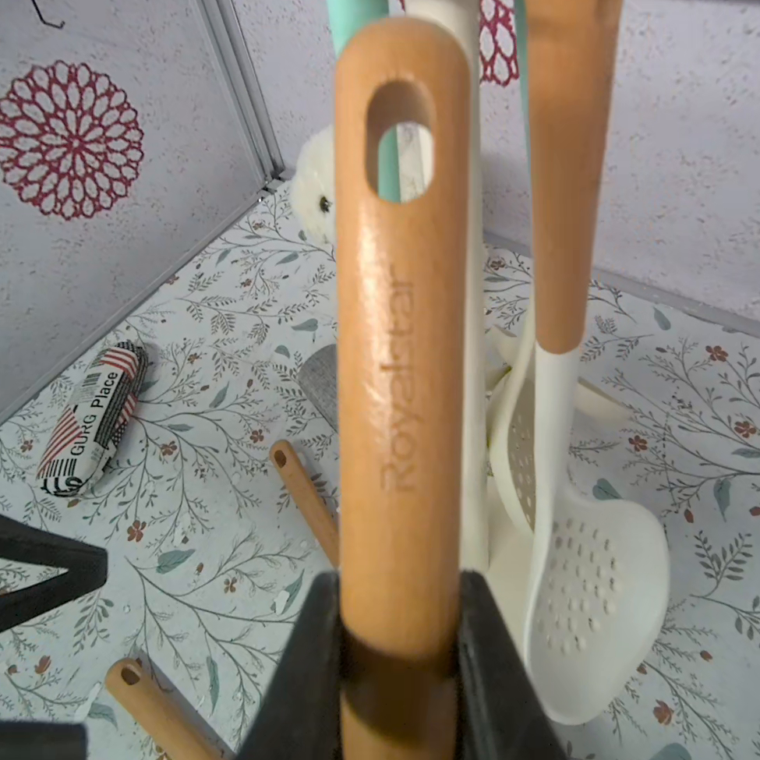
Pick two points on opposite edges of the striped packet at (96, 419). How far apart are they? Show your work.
Physical span ≈ 6.0 cm
Edges: (68, 404), (121, 434)
Apparent span = sqrt((121 - 68)^2 + (434 - 404)^2) = 61 px
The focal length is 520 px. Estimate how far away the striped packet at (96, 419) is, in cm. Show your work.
Distance from the camera = focal length * physical span / apparent span = 520 * 6.0 / 61 = 51.1 cm
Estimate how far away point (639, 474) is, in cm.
44.0
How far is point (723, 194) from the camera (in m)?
0.491
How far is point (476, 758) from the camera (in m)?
0.066
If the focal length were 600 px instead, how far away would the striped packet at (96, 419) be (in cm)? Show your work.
Distance from the camera = focal length * physical span / apparent span = 600 * 6.0 / 61 = 59.0 cm
